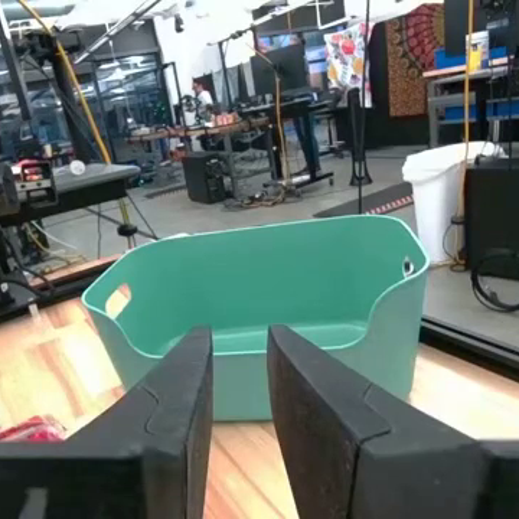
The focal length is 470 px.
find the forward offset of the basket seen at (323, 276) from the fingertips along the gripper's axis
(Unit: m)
0.358 m
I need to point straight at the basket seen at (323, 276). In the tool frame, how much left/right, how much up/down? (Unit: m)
right by 0.119 m, then down by 0.130 m
